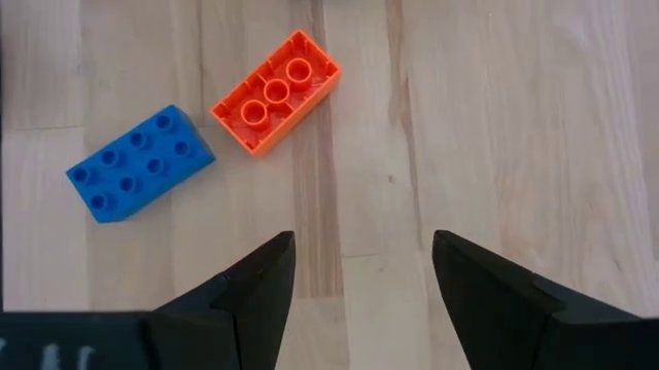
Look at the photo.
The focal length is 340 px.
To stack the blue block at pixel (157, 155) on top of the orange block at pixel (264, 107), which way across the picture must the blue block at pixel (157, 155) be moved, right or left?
right
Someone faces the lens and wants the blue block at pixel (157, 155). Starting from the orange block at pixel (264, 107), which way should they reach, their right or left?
right
